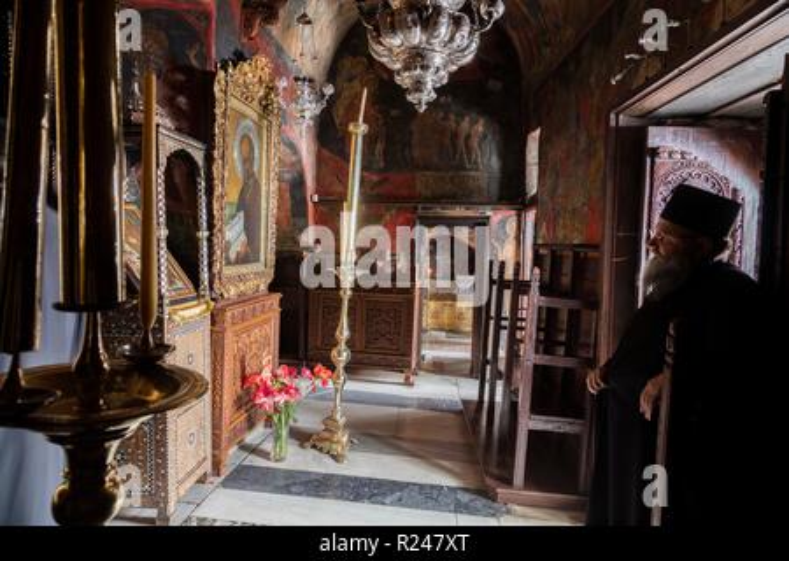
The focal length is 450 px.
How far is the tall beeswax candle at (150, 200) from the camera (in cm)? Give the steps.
Edges: (150, 69), (148, 330)
Physical size: about 28.2 cm
Size in the image = sqrt((150 - 148)^2 + (330 - 69)^2) = 261 px
Depth = focal length * physical size / size in the image = 450 * 28.2 / 261 = 48.6 cm
